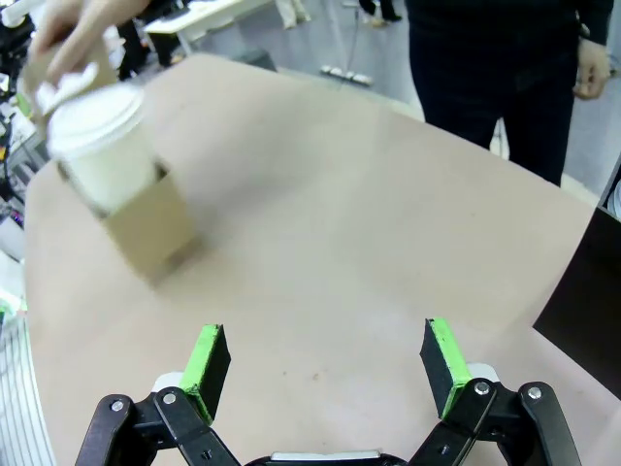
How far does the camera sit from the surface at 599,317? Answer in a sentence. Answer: That's 16.7 cm.
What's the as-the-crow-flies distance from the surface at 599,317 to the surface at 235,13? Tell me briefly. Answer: 182.9 cm or so.
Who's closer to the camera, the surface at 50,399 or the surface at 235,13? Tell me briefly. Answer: The surface at 50,399.
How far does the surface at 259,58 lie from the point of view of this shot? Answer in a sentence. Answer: I'd say 196.7 cm.
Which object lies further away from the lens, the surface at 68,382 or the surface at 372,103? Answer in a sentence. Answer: I'd go with the surface at 372,103.
